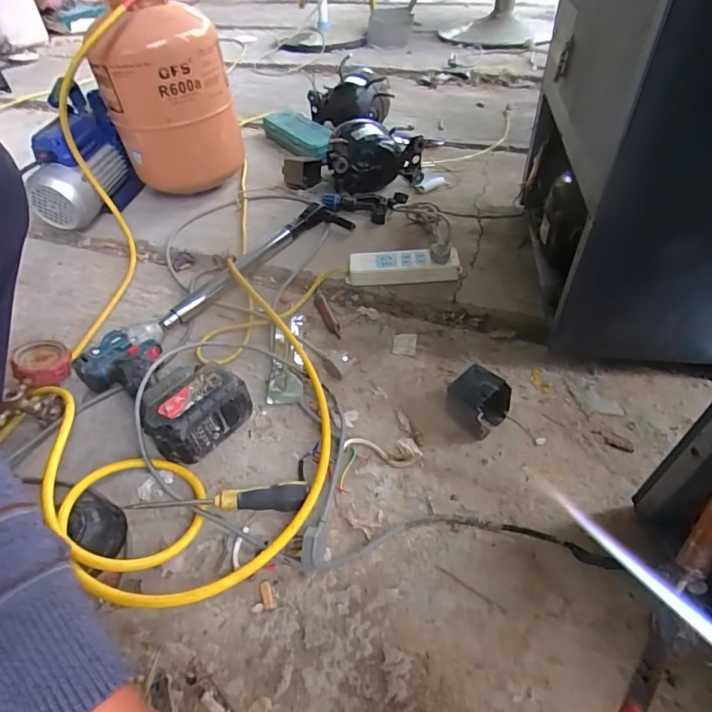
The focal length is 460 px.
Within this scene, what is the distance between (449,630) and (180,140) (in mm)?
926

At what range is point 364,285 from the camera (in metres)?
0.778

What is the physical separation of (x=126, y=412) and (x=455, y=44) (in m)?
1.856

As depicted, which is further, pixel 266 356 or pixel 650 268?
pixel 266 356

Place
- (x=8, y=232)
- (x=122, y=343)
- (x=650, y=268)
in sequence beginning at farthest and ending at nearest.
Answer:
(x=122, y=343)
(x=650, y=268)
(x=8, y=232)

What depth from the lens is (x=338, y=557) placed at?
1.616 feet

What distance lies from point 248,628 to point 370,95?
112.5 cm

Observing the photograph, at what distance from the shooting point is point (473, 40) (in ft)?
5.904

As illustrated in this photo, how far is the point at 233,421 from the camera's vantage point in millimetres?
594

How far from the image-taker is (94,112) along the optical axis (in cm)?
95.1

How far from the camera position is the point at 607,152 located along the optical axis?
1.499ft

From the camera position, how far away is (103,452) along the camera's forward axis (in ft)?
1.970

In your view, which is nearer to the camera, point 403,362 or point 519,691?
point 519,691

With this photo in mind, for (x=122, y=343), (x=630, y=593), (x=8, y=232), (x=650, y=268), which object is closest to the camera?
(x=8, y=232)

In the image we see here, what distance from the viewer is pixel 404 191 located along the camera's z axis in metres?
0.986

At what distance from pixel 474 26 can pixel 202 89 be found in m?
1.523

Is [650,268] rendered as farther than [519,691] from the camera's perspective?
Yes

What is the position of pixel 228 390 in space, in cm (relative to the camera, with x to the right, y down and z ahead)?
(-15.7, 4.2, 56.2)

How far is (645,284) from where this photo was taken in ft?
1.700

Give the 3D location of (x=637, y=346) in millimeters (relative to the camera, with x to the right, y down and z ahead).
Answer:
(362, -12, 590)

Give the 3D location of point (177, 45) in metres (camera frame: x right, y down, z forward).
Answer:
(-0.317, -0.553, 0.814)

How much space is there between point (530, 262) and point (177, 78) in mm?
702

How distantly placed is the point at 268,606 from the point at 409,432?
25.6 centimetres
